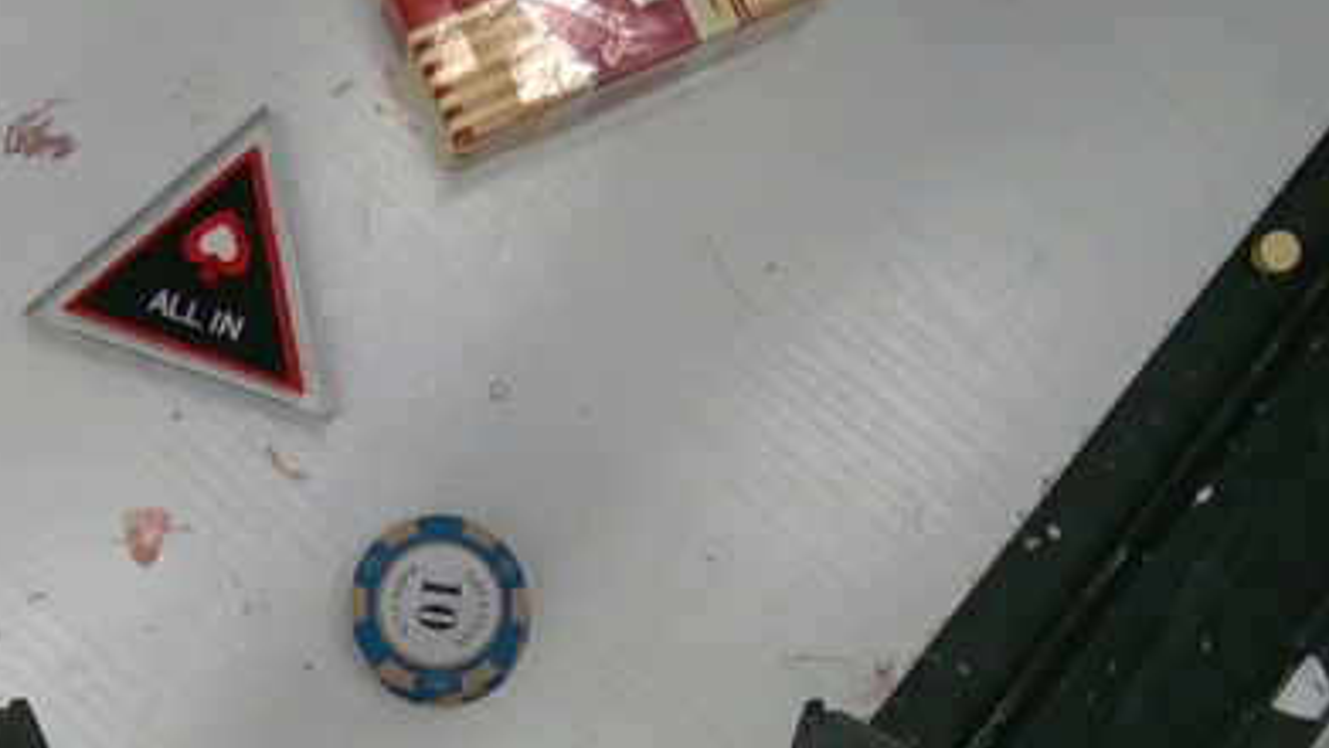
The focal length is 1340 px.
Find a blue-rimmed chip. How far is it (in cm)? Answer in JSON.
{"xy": [436, 593], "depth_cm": 30.0}
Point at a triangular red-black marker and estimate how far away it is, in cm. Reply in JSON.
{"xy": [195, 287], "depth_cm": 29.2}
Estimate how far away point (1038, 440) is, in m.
0.32
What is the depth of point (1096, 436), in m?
0.32
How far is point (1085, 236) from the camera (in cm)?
31.7
